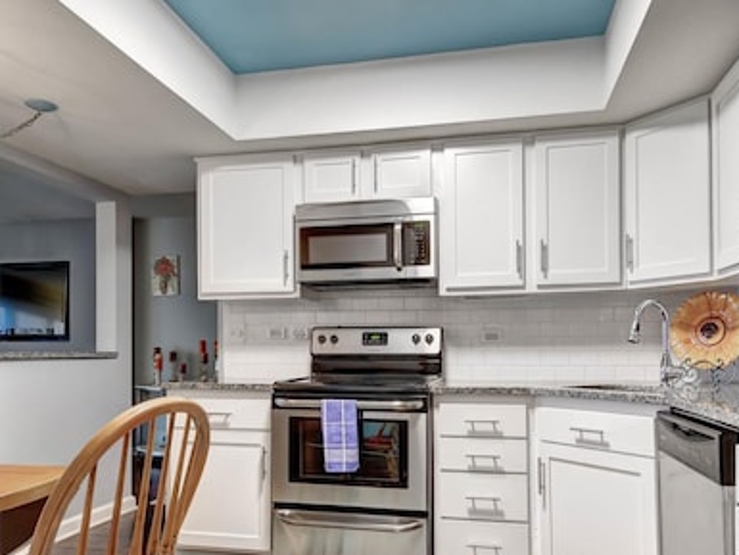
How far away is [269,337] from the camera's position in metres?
3.60

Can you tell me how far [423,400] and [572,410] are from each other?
632 millimetres

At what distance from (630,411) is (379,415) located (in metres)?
1.06

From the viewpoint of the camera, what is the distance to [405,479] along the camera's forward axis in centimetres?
269

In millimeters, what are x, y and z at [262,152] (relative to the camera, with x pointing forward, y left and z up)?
(3315, 560, 647)

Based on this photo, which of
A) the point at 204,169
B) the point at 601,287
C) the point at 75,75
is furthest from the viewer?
the point at 204,169

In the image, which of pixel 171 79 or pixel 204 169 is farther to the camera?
pixel 204 169

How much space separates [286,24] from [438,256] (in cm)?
123

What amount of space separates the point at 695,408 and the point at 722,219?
2.80 feet

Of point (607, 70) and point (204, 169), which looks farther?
point (204, 169)

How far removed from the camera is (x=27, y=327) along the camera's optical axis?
5.45 metres

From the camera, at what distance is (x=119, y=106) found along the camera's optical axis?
2.74 meters

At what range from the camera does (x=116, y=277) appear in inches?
165

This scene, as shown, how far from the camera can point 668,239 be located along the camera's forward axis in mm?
2607

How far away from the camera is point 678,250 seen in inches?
101

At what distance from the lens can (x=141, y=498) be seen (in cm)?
109

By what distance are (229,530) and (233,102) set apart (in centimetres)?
207

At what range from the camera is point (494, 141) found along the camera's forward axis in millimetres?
3031

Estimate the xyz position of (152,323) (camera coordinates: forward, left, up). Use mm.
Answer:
(4593, 1595, -349)

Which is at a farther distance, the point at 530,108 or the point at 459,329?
the point at 459,329

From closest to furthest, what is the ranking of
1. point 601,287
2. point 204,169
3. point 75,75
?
point 75,75 < point 601,287 < point 204,169

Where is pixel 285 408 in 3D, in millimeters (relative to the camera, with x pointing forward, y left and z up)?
(2861, 391, -613)

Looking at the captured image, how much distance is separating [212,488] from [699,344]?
230 centimetres
